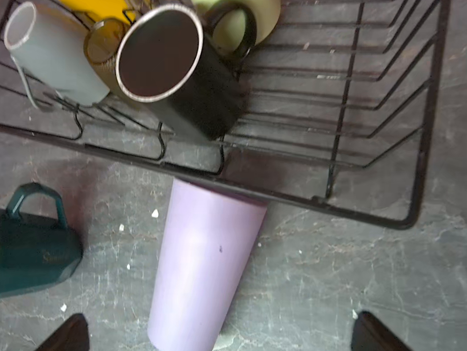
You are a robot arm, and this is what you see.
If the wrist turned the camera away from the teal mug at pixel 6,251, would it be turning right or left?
right
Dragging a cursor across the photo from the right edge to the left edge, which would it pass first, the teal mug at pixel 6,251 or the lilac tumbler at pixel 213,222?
the lilac tumbler
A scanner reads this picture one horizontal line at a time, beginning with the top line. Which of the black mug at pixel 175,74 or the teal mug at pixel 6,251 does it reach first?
the black mug
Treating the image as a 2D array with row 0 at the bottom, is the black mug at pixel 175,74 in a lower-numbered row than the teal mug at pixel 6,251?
no
